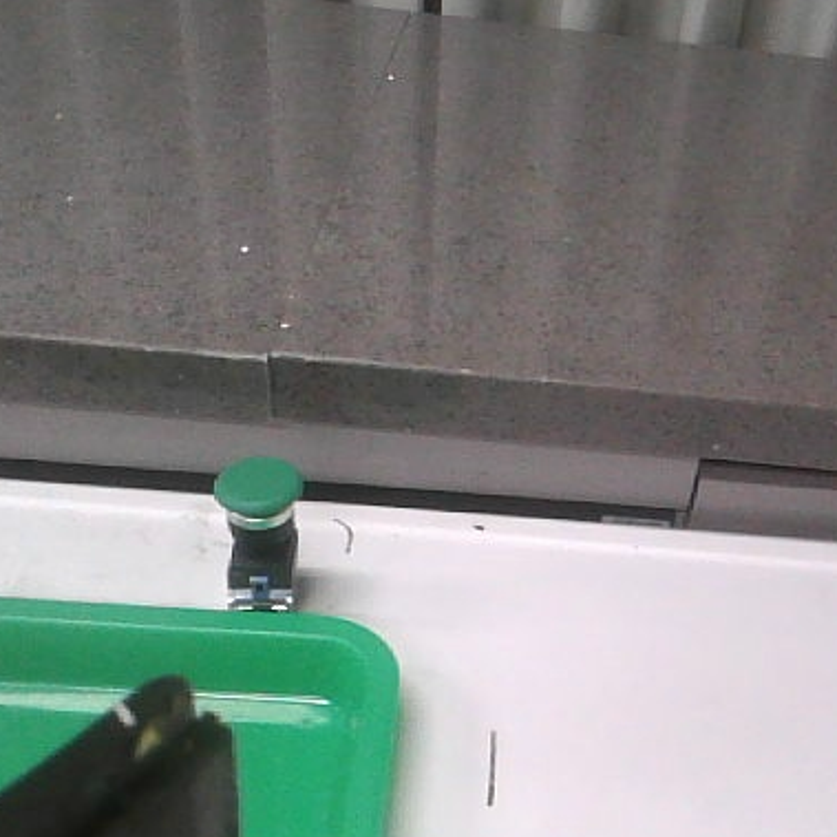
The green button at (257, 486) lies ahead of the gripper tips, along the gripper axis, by 349 millimeters.
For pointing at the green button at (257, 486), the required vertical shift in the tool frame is down.
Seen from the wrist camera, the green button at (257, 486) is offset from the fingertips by 133 millimeters left.
